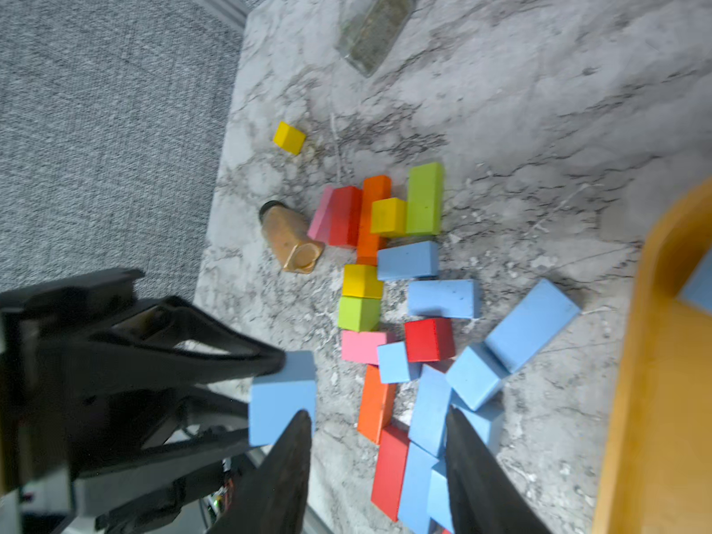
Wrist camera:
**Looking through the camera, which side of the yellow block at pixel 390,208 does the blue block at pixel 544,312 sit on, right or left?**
right

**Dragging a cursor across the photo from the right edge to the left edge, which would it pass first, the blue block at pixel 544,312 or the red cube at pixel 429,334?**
the blue block

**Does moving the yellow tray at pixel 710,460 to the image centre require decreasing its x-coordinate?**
yes

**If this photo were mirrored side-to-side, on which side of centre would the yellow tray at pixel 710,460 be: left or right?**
left

